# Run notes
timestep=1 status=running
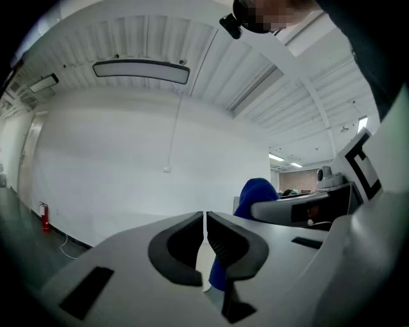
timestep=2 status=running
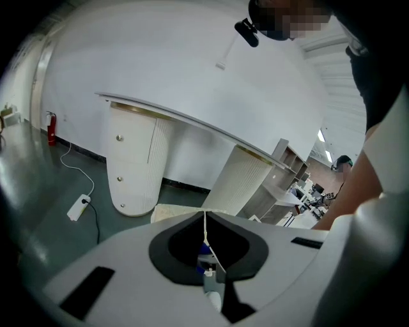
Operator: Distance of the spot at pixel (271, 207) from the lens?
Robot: About 3.0 ft from the camera.
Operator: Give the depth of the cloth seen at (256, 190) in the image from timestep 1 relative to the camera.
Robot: About 0.4 ft from the camera.
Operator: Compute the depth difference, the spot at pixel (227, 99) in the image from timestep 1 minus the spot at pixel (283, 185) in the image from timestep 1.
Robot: That's about -11.5 ft.
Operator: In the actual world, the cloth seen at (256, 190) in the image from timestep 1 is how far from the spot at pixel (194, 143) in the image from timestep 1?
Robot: Around 4.2 ft, point to point.
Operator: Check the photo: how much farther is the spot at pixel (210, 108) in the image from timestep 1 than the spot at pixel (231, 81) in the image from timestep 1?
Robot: Just about 1.3 ft.
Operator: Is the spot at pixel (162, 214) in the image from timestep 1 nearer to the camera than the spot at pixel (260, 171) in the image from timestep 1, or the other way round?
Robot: Looks like the spot at pixel (162, 214) in the image from timestep 1.
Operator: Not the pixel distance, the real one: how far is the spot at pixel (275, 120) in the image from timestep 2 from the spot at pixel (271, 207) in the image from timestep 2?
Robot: Best guess: 3.3 ft.
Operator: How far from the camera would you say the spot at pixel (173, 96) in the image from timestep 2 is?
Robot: Estimated at 2.3 ft.
